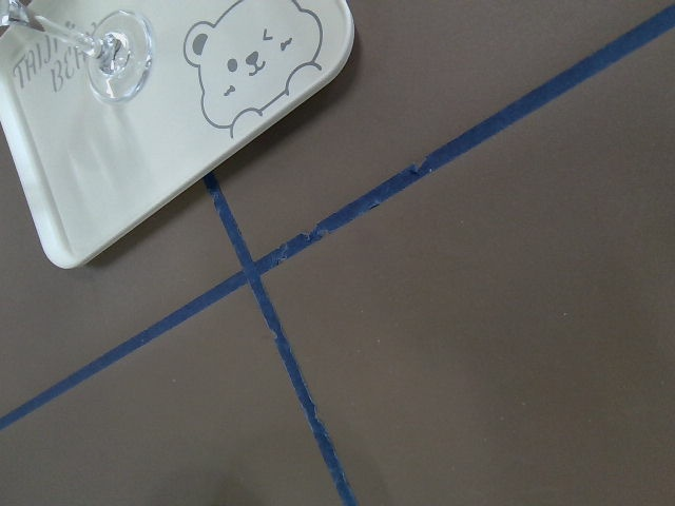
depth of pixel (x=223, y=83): 338 millimeters
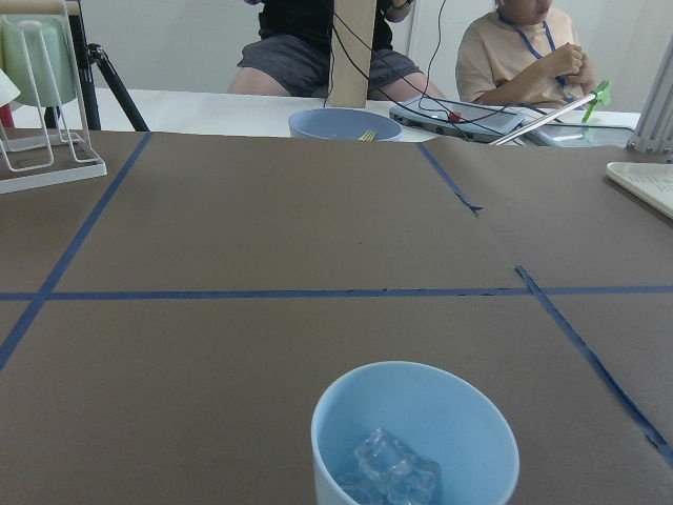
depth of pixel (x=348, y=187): 593 millimeters
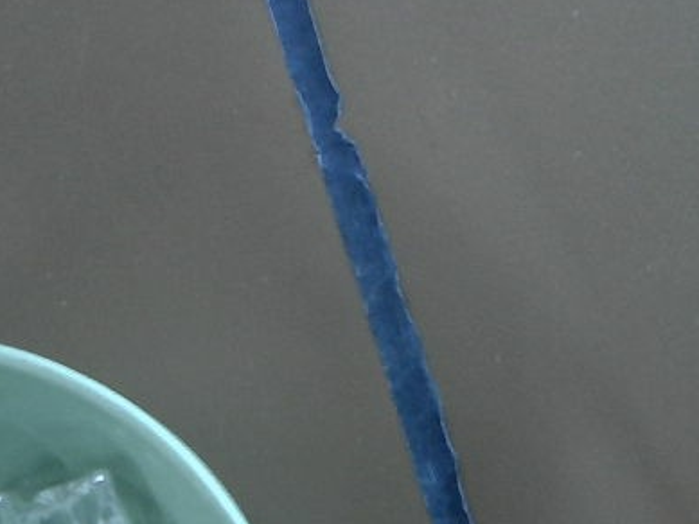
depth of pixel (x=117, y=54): 197 millimeters
